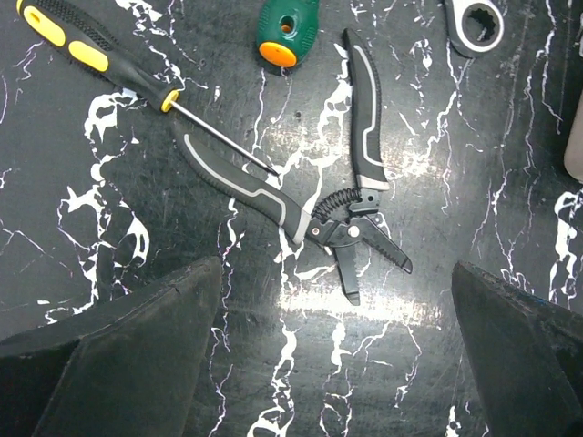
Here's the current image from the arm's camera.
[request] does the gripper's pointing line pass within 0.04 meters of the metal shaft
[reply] nope
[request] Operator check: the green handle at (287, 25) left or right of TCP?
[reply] left
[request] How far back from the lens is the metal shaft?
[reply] approx. 0.239 meters
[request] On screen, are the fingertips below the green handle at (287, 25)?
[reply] yep
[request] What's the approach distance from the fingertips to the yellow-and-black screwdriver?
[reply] approx. 0.125 meters
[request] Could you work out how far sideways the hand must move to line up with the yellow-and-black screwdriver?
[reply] left by 0.140 meters
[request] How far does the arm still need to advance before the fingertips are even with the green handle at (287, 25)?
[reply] approx. 0.143 meters
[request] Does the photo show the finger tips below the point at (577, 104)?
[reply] yep
